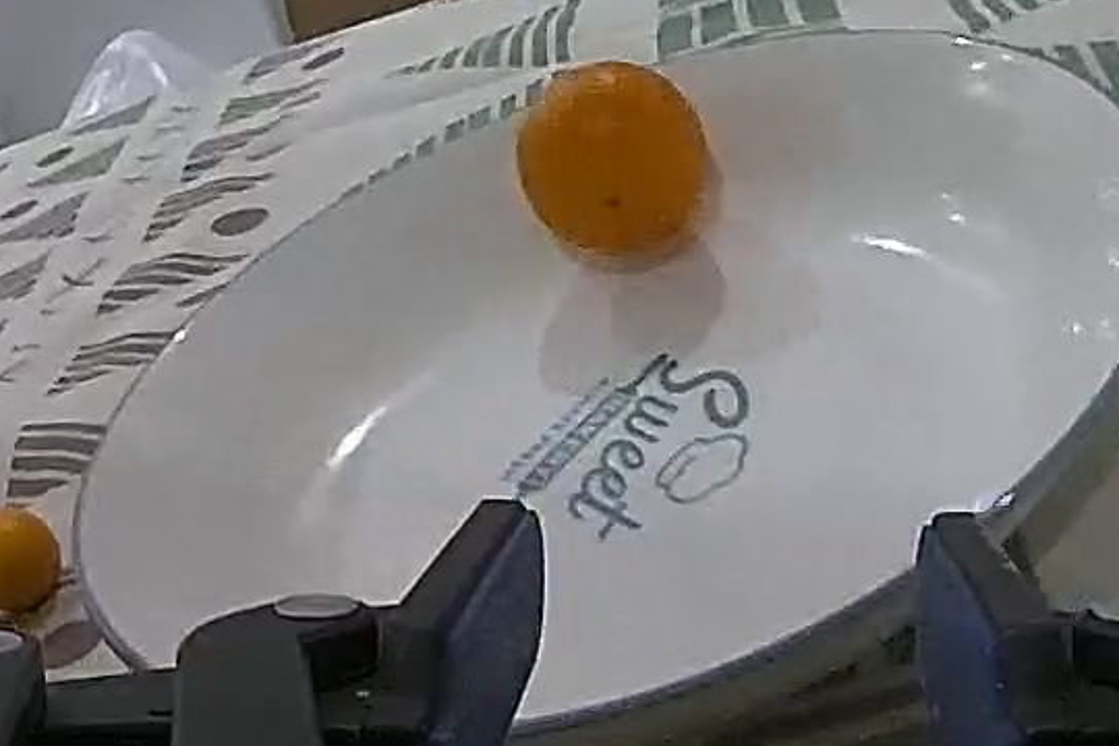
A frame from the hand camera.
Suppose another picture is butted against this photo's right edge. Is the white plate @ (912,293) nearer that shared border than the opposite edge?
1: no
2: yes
2: yes
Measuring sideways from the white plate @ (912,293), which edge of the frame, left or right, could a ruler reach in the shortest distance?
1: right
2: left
1: right
